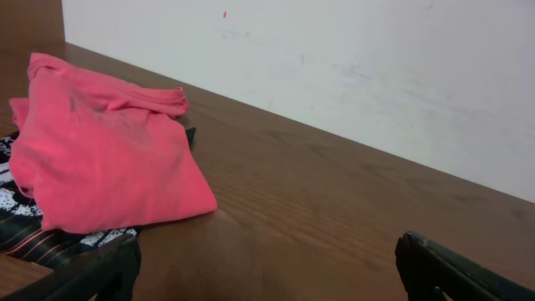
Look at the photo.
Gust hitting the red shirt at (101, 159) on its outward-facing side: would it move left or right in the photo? right
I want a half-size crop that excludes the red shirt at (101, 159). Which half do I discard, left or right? left
